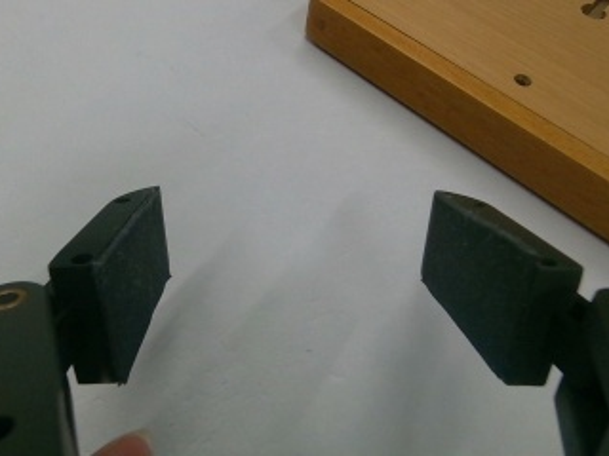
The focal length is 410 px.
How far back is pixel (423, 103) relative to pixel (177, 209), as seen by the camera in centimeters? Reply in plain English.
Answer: Roughly 2.6 cm.
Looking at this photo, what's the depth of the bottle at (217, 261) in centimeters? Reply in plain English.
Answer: This image doesn't seem to have a bottle in it.
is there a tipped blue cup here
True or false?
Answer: False
